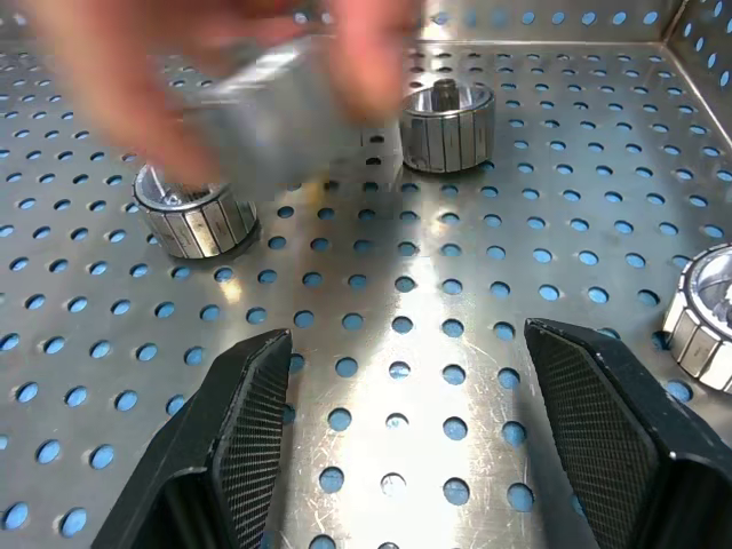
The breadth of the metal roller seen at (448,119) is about 3.6 cm.
